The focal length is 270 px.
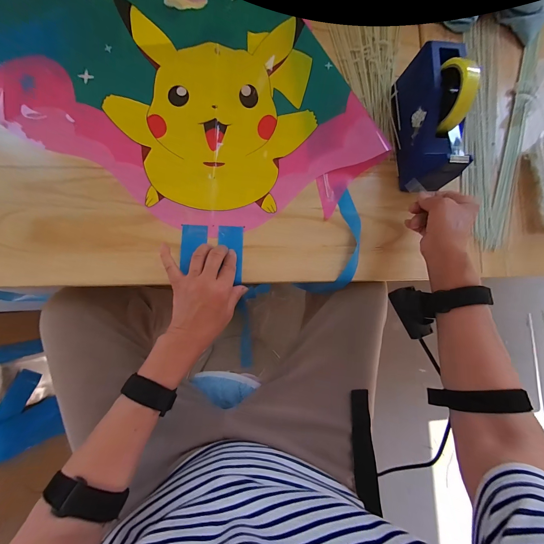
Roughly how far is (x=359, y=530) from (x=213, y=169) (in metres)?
0.471

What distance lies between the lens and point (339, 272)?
442 millimetres

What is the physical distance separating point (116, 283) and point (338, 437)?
401 mm

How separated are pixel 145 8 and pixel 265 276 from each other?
494 mm

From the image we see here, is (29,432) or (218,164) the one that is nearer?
(218,164)

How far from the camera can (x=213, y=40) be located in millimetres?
458

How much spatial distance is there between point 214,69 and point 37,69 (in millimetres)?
273

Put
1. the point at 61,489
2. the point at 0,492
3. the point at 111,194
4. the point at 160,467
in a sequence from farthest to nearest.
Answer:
the point at 0,492
the point at 111,194
the point at 160,467
the point at 61,489

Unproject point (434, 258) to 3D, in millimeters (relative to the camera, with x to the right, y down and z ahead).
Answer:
(215, -18, 352)

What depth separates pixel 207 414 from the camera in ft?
1.385

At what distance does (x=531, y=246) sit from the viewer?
488mm

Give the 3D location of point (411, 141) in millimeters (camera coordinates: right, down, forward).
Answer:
(233, -217, 441)

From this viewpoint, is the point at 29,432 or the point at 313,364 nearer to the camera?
the point at 313,364

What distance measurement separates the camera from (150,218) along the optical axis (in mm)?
420

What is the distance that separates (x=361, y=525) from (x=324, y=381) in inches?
7.72

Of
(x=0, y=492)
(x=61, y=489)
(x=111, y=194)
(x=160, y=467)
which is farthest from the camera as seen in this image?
(x=0, y=492)

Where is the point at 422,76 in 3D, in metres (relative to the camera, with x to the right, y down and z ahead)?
(0.235, -0.307, 0.416)

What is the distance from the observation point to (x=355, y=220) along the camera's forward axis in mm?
445

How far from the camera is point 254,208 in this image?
441 mm

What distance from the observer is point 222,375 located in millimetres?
487

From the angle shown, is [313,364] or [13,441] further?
[13,441]

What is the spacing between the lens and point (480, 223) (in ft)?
1.557

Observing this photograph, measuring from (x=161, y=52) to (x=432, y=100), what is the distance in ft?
1.457
